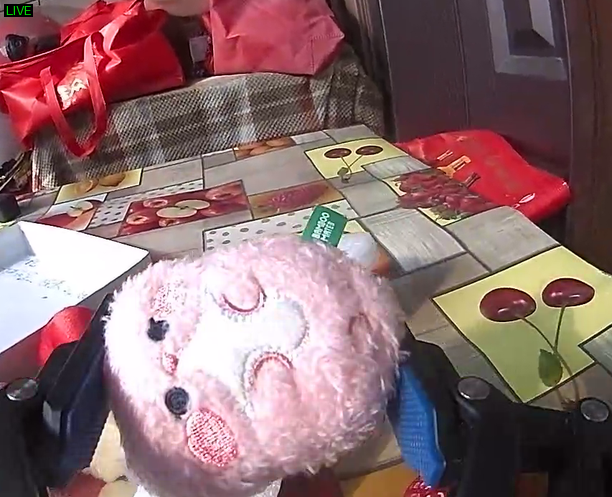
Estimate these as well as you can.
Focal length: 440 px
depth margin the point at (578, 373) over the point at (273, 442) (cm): 13.0
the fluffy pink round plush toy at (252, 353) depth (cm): 8.6
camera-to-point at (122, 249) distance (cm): 36.3
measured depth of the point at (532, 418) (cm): 7.5
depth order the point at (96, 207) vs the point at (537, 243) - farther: point at (96, 207)
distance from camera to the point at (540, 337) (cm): 24.5
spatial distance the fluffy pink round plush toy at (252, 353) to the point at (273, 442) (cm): 1.8
